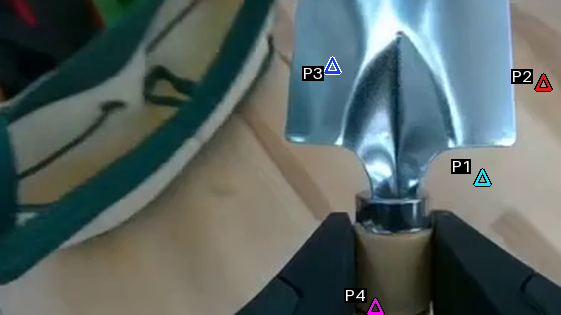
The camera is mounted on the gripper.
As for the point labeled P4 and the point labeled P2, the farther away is the point labeled P2.
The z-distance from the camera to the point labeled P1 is 0.260 metres.
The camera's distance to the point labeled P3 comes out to 0.098 metres.
